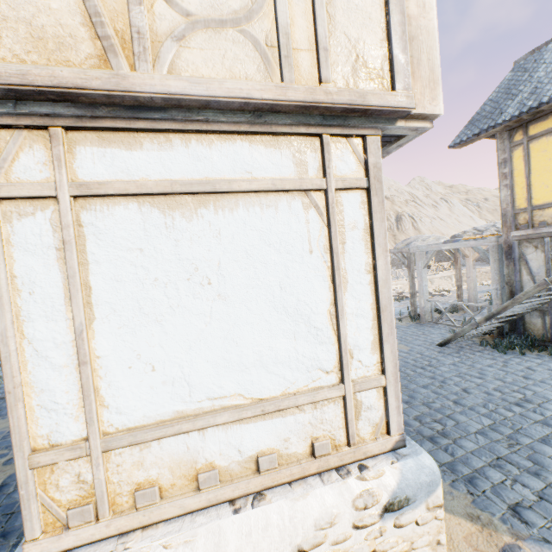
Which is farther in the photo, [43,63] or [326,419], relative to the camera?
[326,419]

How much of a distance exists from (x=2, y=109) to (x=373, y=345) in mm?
3199

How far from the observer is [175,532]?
6.40 ft

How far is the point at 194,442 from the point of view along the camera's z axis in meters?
2.14

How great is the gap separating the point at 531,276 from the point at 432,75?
744cm

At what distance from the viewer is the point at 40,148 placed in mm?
1861

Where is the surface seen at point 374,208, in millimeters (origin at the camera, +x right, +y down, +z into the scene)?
(886, -608, 2477)

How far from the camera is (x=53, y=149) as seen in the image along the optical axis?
6.06ft

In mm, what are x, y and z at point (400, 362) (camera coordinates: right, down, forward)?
(3212, 2234, 7113)

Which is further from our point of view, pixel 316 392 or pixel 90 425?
pixel 316 392

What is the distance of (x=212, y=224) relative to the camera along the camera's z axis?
215 centimetres

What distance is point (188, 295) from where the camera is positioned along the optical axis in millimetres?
2117

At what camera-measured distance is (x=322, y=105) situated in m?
2.13

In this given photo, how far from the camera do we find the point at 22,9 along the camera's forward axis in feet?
5.46

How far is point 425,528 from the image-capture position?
2.37 meters

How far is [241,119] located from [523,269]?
8.81 metres

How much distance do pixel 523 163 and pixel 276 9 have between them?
27.4ft

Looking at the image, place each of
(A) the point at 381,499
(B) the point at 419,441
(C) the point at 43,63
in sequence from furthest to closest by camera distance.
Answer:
1. (B) the point at 419,441
2. (A) the point at 381,499
3. (C) the point at 43,63

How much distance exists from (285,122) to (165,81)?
889 millimetres

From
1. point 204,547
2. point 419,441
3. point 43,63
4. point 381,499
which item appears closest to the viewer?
point 43,63

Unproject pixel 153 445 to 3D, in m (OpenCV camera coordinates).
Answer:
(-0.91, 1.27, 2.07)

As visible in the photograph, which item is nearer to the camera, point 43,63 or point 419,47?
point 43,63

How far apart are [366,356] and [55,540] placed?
2.63 metres
